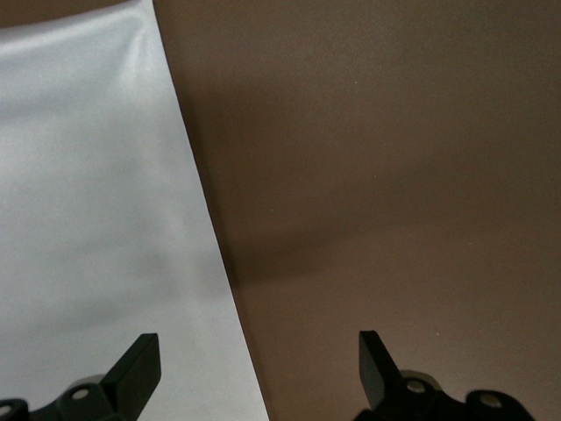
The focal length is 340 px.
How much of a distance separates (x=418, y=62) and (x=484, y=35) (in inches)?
1.62

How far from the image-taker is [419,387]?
0.102 metres

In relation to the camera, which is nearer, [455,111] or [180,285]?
[455,111]

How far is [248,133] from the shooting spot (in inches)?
8.29

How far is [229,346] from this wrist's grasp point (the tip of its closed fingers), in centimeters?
11.1

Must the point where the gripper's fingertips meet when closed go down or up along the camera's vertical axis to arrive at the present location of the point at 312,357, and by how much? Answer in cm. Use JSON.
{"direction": "down", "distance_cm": 5.8}

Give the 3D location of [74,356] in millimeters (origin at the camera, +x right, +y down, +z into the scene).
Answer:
(-157, 109, 254)

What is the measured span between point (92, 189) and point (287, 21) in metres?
0.156

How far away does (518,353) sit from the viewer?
0.941 feet

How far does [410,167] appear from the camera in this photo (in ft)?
0.737

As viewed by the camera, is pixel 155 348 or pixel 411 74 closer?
pixel 155 348

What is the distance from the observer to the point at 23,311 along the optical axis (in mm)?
238

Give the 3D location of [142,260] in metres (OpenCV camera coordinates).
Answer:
(-0.096, 0.034, 0.232)

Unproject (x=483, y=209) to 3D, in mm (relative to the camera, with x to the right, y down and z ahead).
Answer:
(142, -2, 239)

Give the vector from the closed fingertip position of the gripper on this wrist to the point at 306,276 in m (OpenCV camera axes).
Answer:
(0.028, -0.013, 0.084)

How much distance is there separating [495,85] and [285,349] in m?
0.237

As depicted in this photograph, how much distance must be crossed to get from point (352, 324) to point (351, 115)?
0.158m

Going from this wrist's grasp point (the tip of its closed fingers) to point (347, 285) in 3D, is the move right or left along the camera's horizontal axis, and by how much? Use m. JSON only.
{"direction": "right", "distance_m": 0.059}

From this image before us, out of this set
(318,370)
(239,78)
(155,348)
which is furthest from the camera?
(318,370)

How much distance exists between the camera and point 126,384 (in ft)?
0.384

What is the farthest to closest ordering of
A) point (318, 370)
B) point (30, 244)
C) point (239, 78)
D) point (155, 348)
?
point (318, 370)
point (30, 244)
point (239, 78)
point (155, 348)

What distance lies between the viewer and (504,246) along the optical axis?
25.0cm

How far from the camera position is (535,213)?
0.242 metres

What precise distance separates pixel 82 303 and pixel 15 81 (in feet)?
0.483

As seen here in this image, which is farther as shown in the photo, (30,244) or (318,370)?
(318,370)

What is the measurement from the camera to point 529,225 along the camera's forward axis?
0.245 m

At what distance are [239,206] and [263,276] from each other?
0.183 feet
